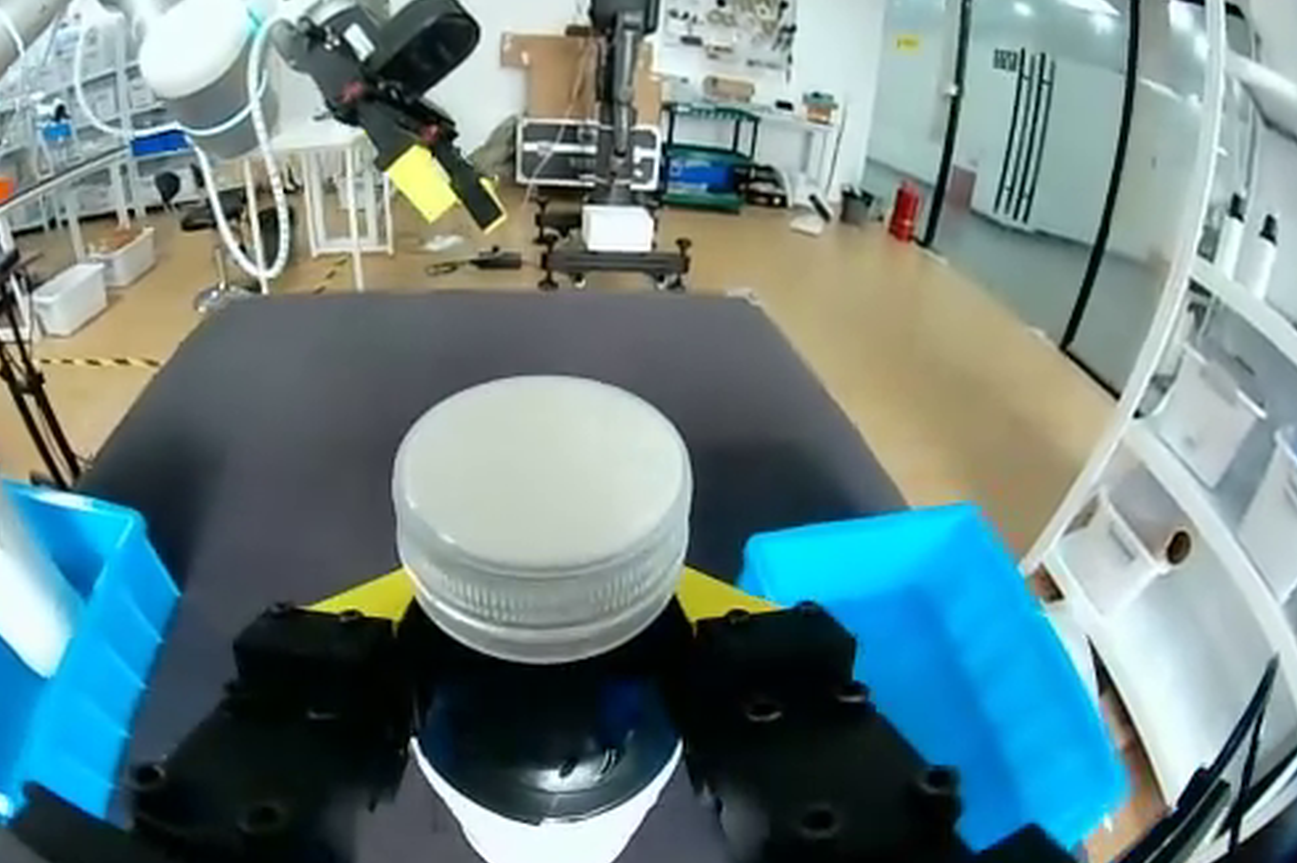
- the cap @ [543, 504] physical width: 4.1 centimeters
- measured depth of the cap @ [543, 504]: 7.4 centimeters
